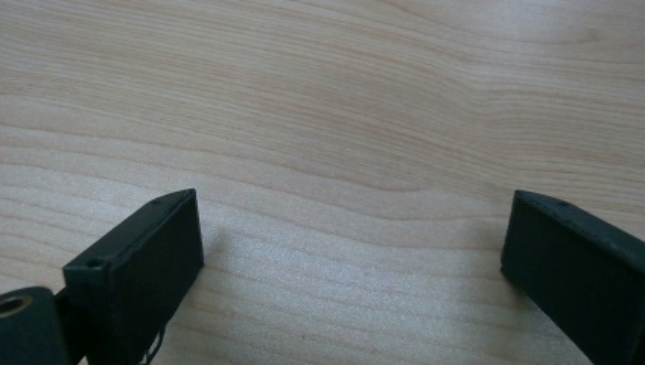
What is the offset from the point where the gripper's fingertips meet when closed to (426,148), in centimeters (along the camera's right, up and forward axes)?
(2.8, 1.8, 0.4)

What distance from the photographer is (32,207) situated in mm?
106

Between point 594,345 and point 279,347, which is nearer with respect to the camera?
point 594,345

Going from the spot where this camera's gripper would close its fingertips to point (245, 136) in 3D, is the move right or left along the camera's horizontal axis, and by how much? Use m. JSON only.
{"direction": "left", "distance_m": 0.036}

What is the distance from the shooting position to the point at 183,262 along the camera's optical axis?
0.072 meters

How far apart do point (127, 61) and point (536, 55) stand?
17.1 cm

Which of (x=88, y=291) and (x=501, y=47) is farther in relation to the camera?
(x=501, y=47)

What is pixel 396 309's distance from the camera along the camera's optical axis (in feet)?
0.302

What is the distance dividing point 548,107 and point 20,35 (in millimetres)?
222

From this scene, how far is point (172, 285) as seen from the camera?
6.8 centimetres

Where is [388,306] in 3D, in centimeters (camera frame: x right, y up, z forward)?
(1.9, -3.5, 9.3)

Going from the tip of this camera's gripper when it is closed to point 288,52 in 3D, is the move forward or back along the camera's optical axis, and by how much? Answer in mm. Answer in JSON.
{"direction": "forward", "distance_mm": 26}

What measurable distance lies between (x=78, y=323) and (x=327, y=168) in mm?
78

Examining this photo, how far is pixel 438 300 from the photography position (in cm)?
9.3

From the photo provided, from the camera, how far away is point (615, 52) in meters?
0.138

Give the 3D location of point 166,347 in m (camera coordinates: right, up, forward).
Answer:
(-0.041, -0.044, 0.088)

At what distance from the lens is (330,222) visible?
0.341ft

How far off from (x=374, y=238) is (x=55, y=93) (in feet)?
0.441

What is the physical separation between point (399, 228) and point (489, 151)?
0.045m

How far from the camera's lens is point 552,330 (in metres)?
0.090

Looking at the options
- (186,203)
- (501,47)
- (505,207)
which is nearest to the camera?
(186,203)

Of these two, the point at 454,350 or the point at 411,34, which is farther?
the point at 411,34

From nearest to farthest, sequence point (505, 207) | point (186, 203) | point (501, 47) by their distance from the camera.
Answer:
point (186, 203), point (505, 207), point (501, 47)

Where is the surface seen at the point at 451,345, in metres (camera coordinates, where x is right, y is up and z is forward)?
(0.034, -0.044, 0.088)

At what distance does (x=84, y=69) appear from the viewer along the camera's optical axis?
0.135m

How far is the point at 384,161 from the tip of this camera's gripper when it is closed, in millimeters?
19

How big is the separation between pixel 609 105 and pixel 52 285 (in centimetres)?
19.9
